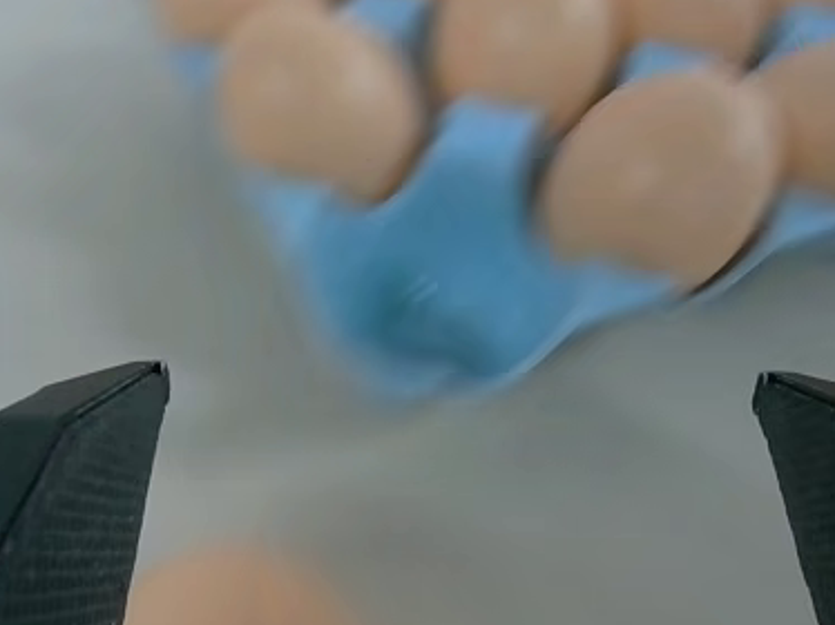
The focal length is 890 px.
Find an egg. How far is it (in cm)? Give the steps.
Position in the image: (657, 186)
Endpoints: (560, 146), (774, 195)
Apparent size = sqrt((774 - 560)**2 + (195 - 146)**2) = 220 px
Actual size ~ 3.8 cm
Depth = focal length * actual size / apparent size = 890 * 3.8 / 220 = 15.4 cm
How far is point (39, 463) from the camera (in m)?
0.069
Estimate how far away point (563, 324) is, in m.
0.145
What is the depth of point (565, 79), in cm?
17.7
